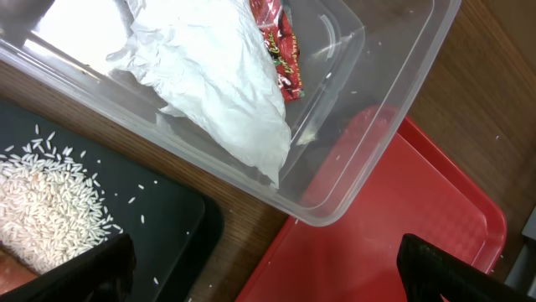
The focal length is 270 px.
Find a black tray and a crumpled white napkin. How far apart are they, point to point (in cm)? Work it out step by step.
Black tray: at (167, 219), depth ~ 23.0 cm
Crumpled white napkin: at (217, 75), depth ~ 18.8 cm
Offset across the image ~ 12.0 cm
Depth offset = 23.0 - 18.8 = 4.2 cm
Total distance = sqrt(offset across the image**2 + depth offset**2) = sqrt(12.0**2 + 4.2**2) = 12.7 cm
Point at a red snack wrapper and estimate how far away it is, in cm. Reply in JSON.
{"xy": [280, 46], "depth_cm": 22.9}
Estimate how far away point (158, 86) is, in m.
0.188
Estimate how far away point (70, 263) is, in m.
0.070
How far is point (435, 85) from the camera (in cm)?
31.3
